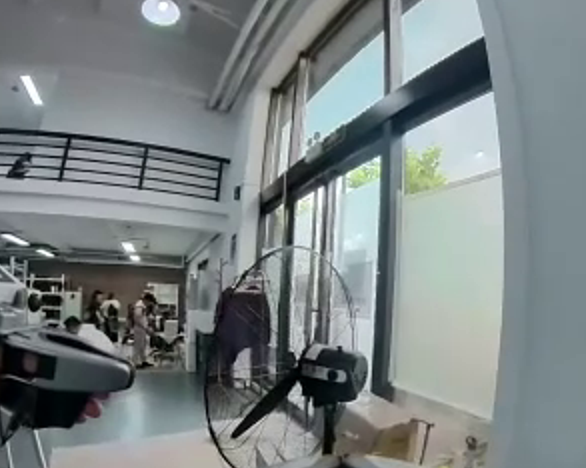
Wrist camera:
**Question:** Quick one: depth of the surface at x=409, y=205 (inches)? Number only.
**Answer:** 73.7

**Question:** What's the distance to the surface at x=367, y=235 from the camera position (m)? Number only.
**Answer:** 2.196

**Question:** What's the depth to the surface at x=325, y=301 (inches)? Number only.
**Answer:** 98.4

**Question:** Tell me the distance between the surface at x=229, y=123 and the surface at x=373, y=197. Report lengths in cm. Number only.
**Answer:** 406.5

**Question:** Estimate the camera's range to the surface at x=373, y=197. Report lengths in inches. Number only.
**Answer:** 87.5

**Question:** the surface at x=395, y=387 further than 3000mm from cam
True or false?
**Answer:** False

